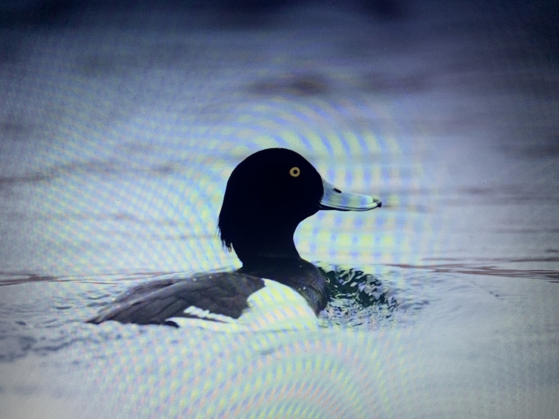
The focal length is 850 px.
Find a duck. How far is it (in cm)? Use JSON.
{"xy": [259, 255], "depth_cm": 63.8}
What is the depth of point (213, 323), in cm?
53.7
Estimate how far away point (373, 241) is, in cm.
60.8
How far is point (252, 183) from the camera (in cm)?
63.0
